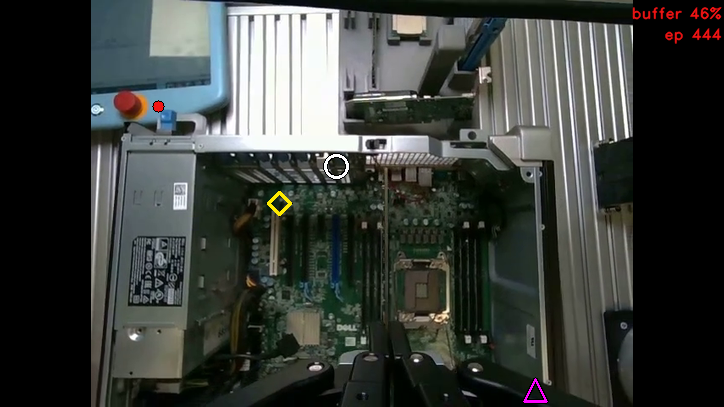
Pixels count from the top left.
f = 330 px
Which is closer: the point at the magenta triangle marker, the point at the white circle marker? the point at the magenta triangle marker
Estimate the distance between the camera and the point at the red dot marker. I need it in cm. 45.2 cm
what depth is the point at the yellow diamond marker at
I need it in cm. 46.1 cm
